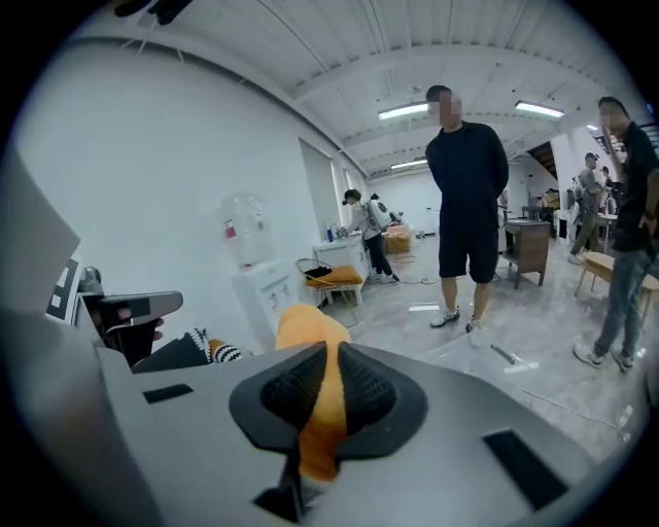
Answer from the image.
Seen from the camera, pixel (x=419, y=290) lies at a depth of 1.94 meters.
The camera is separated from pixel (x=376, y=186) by 4.97 meters.
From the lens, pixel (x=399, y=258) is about 3.56 meters away.
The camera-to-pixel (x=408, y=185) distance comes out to 4.51 meters.
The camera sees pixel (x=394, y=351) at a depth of 1.10 meters.
